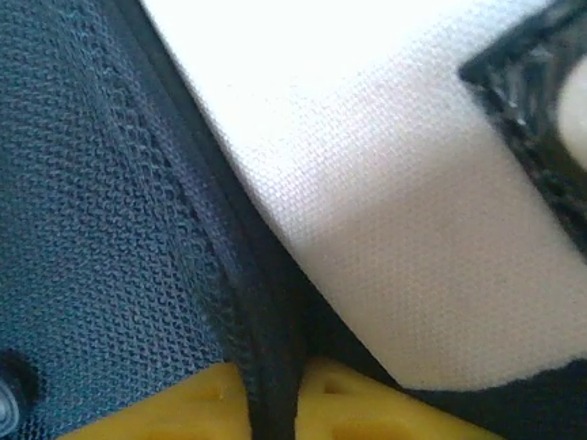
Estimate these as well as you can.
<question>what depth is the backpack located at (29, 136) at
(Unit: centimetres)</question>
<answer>9.6 centimetres from the camera.</answer>
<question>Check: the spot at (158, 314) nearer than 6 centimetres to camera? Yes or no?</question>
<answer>No.</answer>
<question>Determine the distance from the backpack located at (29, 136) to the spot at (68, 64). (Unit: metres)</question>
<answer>Roughly 0.019 metres.</answer>
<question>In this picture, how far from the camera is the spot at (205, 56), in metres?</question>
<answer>About 0.072 metres.</answer>
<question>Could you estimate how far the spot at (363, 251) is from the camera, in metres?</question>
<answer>Roughly 0.071 metres from the viewpoint.</answer>
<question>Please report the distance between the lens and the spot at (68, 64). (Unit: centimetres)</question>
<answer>About 8.5 centimetres.</answer>
